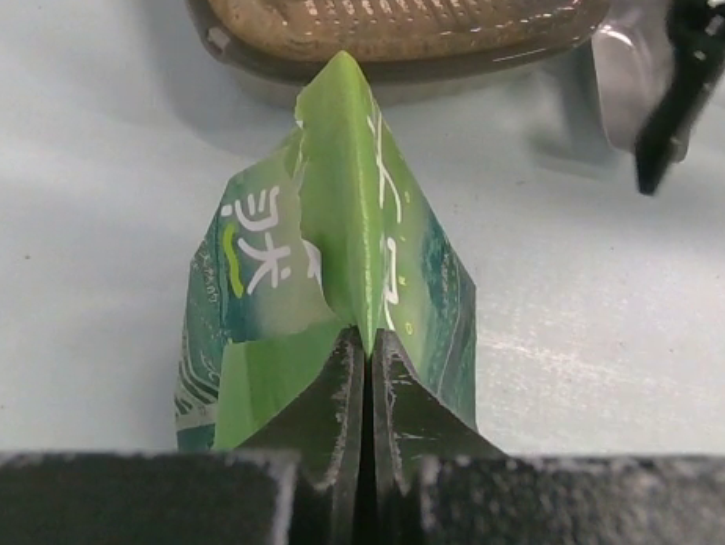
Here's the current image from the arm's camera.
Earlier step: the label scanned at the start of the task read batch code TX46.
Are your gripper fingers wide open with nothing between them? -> No, they're closed on something.
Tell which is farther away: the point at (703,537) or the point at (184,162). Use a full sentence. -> Between the point at (703,537) and the point at (184,162), the greater distance from the camera belongs to the point at (184,162).
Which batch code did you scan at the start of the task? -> TX46
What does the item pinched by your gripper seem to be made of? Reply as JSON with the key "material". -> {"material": "thin plastic film"}
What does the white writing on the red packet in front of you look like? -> The packet is green, not red; its writing looks like Chinese characters.
